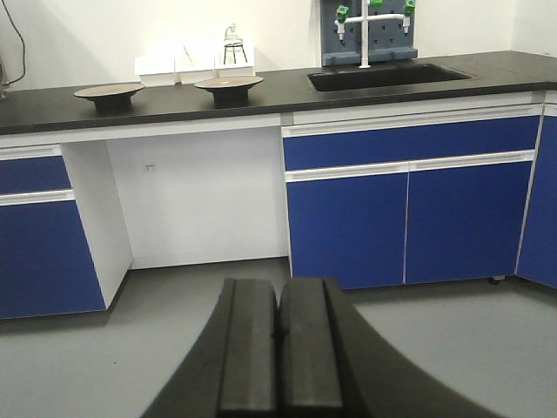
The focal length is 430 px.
**Question:** How far is point <303, 141> from where the picture was taken?
A. 0.76 meters
B. 0.43 meters
C. 1.33 meters
D. 2.34 meters
**Answer:** C.

**Question:** Estimate depth: point <282, 128>.
A. 0.72 meters
B. 1.31 meters
C. 0.40 meters
D. 0.22 meters
**Answer:** B.

**Question:** Could you estimate how far point <43, 85> is from the camera?
A. 5.12 meters
B. 1.95 meters
C. 8.29 meters
D. 3.16 meters
**Answer:** B.

